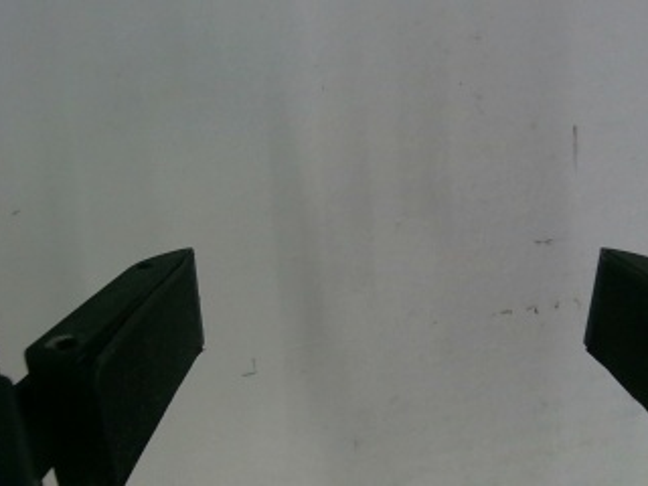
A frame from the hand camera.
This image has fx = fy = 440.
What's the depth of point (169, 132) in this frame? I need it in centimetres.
17
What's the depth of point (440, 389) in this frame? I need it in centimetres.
18
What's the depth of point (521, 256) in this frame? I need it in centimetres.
17
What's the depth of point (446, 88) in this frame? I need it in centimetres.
16
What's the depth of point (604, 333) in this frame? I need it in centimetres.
9
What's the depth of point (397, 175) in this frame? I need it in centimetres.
17
